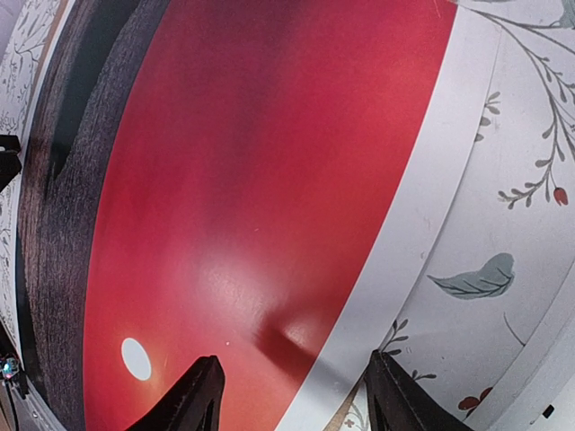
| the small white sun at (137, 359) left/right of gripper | left |
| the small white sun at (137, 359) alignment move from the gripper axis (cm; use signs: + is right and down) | (-8.3, 4.2) |
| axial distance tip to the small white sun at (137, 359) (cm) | 2.9 |
